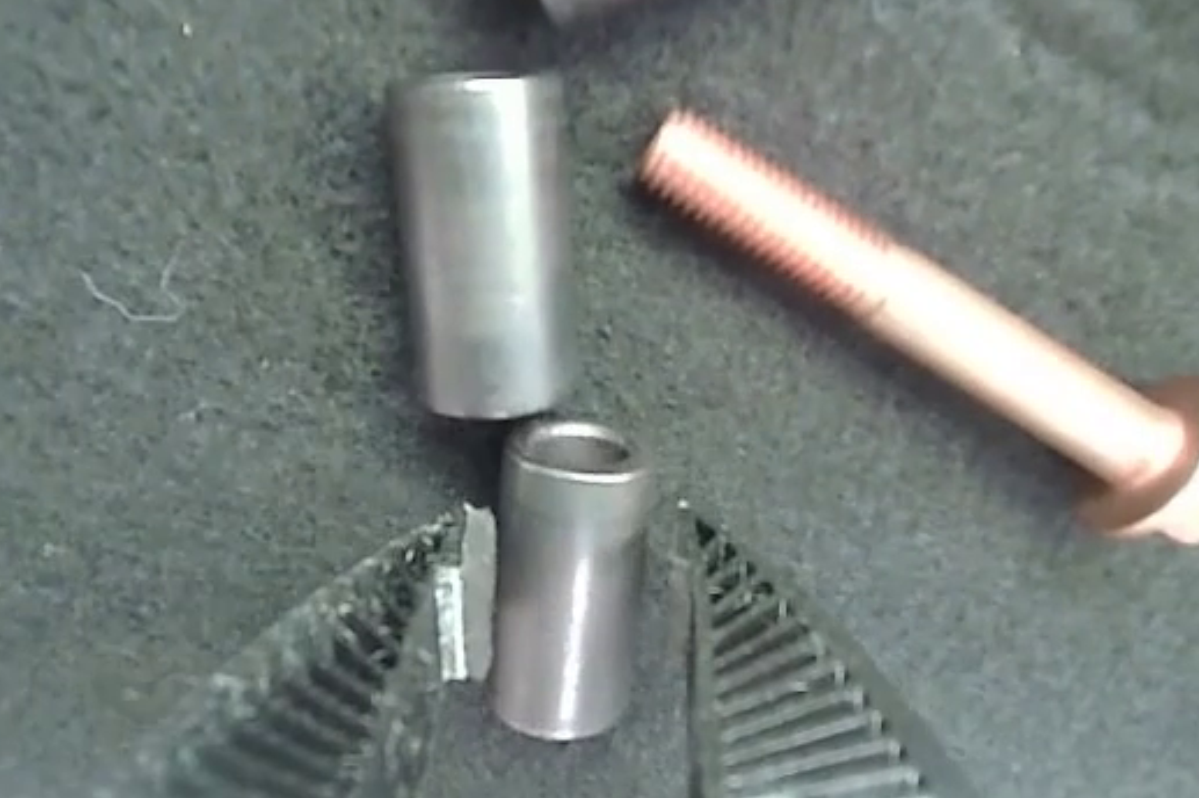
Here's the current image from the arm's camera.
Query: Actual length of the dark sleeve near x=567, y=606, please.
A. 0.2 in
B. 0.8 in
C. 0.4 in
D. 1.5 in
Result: D
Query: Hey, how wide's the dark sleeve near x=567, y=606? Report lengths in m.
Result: 0.016 m
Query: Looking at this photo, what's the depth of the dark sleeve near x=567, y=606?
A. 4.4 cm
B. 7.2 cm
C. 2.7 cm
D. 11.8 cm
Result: D
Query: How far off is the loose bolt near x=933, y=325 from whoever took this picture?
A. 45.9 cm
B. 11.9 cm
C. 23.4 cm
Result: B
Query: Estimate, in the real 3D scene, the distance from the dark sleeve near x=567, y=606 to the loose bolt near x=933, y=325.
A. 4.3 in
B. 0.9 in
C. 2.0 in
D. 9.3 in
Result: C
